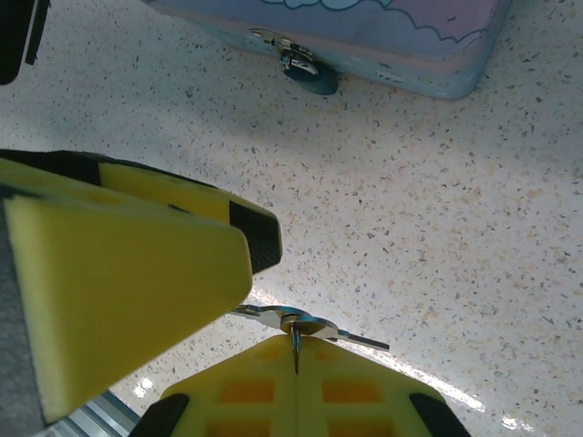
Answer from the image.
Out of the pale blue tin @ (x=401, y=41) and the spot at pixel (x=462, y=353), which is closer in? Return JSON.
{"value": "pale blue tin @ (x=401, y=41)"}
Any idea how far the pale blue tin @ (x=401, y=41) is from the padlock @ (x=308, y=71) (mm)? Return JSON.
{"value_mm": 69}
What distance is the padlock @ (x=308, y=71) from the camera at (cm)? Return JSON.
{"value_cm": 18.6}
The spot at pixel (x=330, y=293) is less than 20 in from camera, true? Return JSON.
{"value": true}
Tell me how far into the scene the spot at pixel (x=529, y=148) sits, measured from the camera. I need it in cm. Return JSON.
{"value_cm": 17.3}
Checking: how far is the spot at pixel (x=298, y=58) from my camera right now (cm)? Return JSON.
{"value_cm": 17.8}
